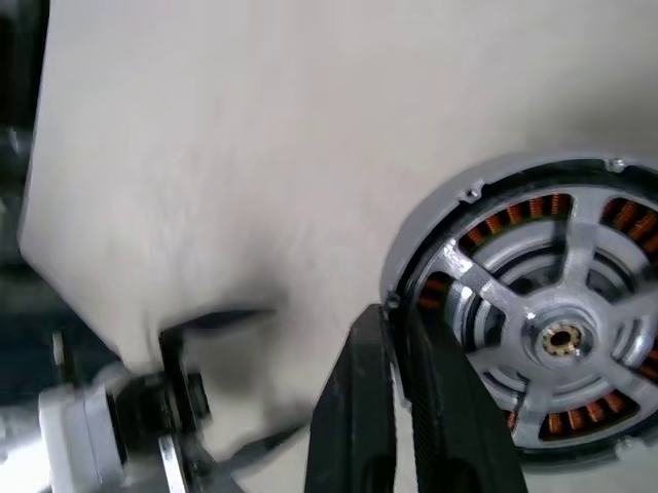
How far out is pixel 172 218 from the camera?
341 millimetres

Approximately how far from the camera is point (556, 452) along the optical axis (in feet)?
0.31

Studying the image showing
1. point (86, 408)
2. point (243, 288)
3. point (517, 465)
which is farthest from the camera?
point (243, 288)

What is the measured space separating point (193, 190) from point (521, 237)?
0.28m

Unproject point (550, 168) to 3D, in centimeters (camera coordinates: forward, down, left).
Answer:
(8.2, -1.5, -4.6)

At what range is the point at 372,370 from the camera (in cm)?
7.3

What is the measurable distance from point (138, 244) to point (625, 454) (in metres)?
0.38

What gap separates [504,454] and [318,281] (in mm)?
194

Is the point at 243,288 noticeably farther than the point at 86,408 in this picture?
Yes

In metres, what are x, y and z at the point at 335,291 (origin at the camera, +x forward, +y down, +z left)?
(0.245, 0.028, -0.007)

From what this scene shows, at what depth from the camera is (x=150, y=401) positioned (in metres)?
0.23

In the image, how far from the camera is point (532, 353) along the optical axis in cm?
8.9

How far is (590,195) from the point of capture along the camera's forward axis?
0.261 ft

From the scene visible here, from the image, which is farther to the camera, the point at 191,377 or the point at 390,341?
the point at 191,377

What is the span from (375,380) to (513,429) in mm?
47

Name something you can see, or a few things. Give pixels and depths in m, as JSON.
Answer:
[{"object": "motor housing", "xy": [452, 204], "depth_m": 0.084}, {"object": "spoked rotor", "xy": [483, 235], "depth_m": 0.089}]

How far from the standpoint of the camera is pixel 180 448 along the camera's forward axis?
0.719ft

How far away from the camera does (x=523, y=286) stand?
0.09 metres
